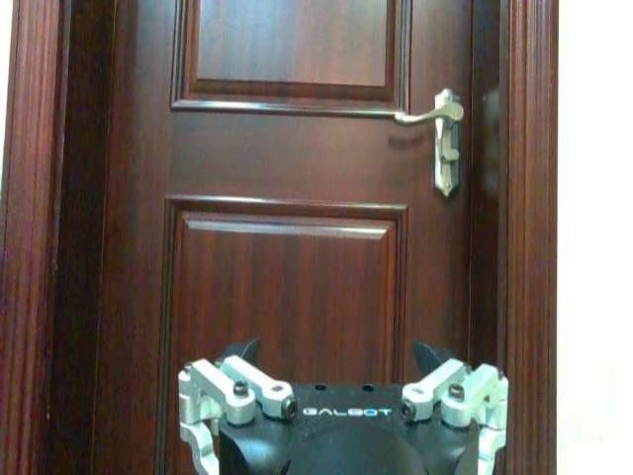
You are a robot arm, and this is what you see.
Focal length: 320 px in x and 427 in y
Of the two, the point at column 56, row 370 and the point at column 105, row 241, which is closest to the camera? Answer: The point at column 56, row 370
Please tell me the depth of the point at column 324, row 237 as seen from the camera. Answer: Approximately 59.3 cm
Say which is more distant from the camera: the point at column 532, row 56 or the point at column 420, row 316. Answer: The point at column 420, row 316
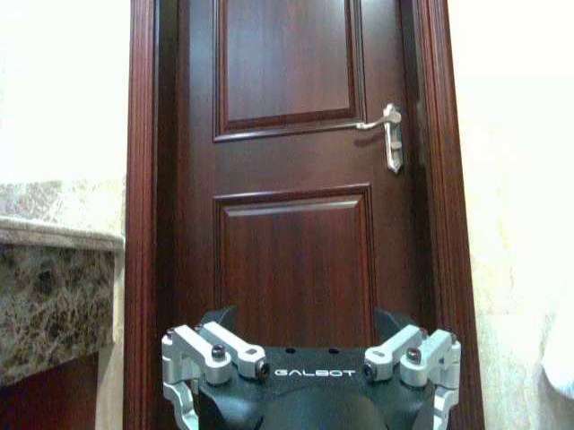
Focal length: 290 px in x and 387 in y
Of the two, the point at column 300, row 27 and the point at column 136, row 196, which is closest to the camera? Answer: The point at column 136, row 196
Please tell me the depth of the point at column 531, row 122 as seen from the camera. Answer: Approximately 67.9 cm
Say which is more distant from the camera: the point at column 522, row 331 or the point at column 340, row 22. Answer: The point at column 340, row 22
